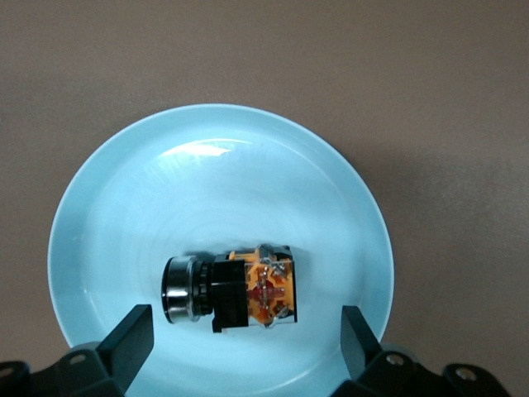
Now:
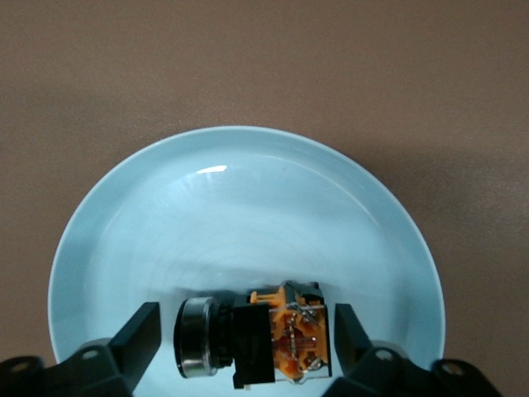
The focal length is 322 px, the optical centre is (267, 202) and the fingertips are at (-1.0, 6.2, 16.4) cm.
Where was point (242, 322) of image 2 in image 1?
[221, 276]
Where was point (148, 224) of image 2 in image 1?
[139, 191]
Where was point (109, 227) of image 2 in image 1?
[104, 193]
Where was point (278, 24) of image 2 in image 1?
[260, 17]
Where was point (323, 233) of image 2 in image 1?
[295, 203]
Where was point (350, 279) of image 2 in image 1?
[317, 244]
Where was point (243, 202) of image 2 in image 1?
[226, 174]
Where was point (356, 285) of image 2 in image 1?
[322, 250]
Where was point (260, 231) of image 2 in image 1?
[240, 200]
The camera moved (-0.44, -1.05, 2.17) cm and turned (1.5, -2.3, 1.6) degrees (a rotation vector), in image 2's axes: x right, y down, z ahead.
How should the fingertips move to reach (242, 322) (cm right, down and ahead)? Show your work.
Same point in image 1: (221, 276)
Lens distortion: small
Corrected for the turn = (221, 276) rotated by (-1.5, 2.3, -1.6) degrees = (236, 286)
Disparity in y = 286 - 322 = -36 px
Pixels from centre = 286 - 202 = 84 px
Depth = (focal length * move down - pixels from centre * move ahead) / disparity = (322 * (-1.05) - 84 * 2.17) / (-36) = (-338.1 - 182.28) / (-36) = -520.38 / (-36) = 14.5 cm
Right of the camera = (x - centre x) * depth / focal length = (242 - 267) * 14.5 / 322 = -1.1 cm
Down from the camera = (y - centre y) * depth / focal length = (322 - 202) * 14.5 / 322 = 5.4 cm
Offset = (right, down, depth) - fingertips = (-1.1, 5.4, 14.5) - (-1.0, 6.2, 16.4) = (-0.1, -0.8, -1.9) cm
Is that point where the fingertips would close? yes
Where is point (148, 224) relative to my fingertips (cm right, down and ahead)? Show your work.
Same point in image 1: (139, 191)
Lens distortion: small
Corrected for the turn = (139, 191) rotated by (-1.5, 2.3, -1.6) degrees = (154, 203)
Disparity in y = 203 - 224 = -21 px
Pixels from centre = 203 - 202 = 1 px
Depth = (focal length * move down - pixels from centre * move ahead) / disparity = (322 * (-1.05) - 1 * 2.17) / (-21) = (-338.1 - 2.17) / (-21) = -340.27 / (-21) = 16.2 cm
Right of the camera = (x - centre x) * depth / focal length = (148 - 267) * 16.2 / 322 = -6.0 cm
Down from the camera = (y - centre y) * depth / focal length = (224 - 202) * 16.2 / 322 = 1.1 cm
Offset = (right, down, depth) - fingertips = (-6.0, 1.1, 16.2) - (-1.0, 6.2, 16.4) = (-5.0, -5.1, -0.2) cm
Is that point where the fingertips would close? no
